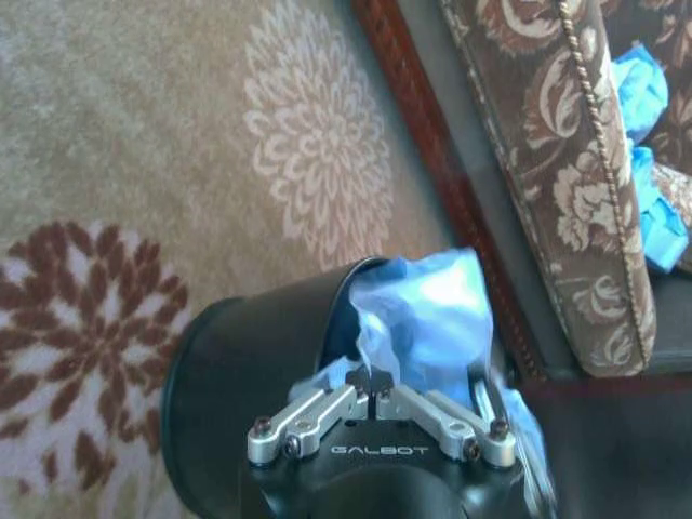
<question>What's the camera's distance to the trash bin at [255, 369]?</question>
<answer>32.5 cm.</answer>
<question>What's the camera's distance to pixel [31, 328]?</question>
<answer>34.2 cm.</answer>
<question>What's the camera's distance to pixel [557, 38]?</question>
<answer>59.7 cm.</answer>
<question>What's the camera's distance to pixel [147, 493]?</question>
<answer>39.5 cm.</answer>
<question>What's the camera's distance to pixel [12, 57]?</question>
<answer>35.8 cm.</answer>
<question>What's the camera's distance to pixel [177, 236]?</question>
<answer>46.5 cm.</answer>
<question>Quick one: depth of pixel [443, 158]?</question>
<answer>85.5 cm.</answer>
